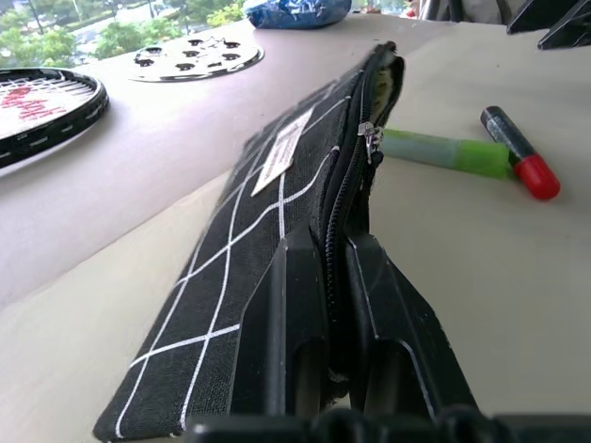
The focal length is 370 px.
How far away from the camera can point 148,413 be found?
11.9cm

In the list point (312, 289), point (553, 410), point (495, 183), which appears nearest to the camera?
point (312, 289)

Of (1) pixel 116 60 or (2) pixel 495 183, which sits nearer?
(2) pixel 495 183

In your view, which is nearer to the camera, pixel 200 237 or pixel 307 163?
pixel 307 163

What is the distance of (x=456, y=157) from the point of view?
0.253 metres

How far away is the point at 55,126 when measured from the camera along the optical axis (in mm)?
291

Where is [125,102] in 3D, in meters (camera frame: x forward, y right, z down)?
(0.367, -0.169, -0.119)

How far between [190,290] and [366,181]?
0.301 ft

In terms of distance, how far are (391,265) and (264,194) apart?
0.298 ft

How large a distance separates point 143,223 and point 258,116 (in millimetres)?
156

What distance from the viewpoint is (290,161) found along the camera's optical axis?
155 mm

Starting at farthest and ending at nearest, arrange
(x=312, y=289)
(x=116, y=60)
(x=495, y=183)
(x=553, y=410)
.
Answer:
(x=116, y=60) → (x=495, y=183) → (x=553, y=410) → (x=312, y=289)

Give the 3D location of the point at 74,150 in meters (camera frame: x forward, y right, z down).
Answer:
(0.290, -0.174, -0.056)

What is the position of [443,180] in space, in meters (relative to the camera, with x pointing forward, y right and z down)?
(0.243, 0.097, -0.027)

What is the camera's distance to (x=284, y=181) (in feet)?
0.483

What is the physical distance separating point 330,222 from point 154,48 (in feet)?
1.611

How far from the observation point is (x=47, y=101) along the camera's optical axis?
0.339 meters

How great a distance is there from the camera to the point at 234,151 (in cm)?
27.6

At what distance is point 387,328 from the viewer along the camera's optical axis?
2.46 inches

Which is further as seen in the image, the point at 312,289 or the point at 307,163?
the point at 307,163

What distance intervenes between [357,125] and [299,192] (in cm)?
2.9

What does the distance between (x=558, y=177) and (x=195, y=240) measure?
0.233 metres

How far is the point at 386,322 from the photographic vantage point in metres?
0.063
